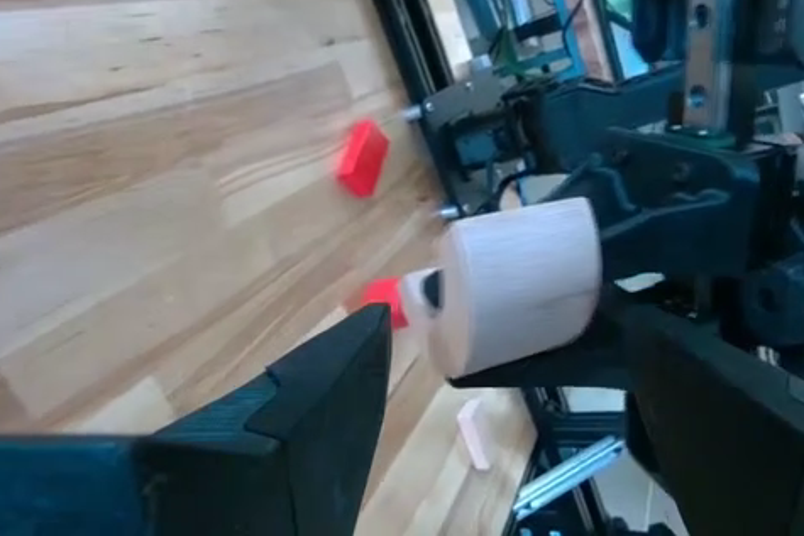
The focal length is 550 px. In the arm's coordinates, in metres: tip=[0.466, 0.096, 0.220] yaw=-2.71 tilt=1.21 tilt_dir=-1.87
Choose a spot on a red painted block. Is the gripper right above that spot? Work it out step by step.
Red painted block: at (369, 144)
Spot straight below the gripper: (488, 336)
Error right in the picture ≈ 0.193 m, ignoring height (the point only appears left of the landing spot because of the viewpoint)
Error up in the picture ≈ 0.228 m
Picture right, in the arm's axes = (cos(yaw), sin(yaw)) = (cos(-2.71), sin(-2.71)) = (-0.908, -0.418)
Picture up, in the arm's axes = (-sin(yaw), cos(yaw)) = (0.418, -0.908)
Move = error right * picture right + error up * picture up = 0.193 * (-0.908, -0.418) + 0.228 * (0.418, -0.908) = (-0.080, -0.288) m
Goal = tip + move = (0.466, 0.096) + (-0.080, -0.288) = (0.386, -0.192) m
Distance to move = sqrt((-0.080)^2 + (-0.288)^2) = 0.299 m
Lined up (within 0.02 m)? 0.299 >= 0.02, so no
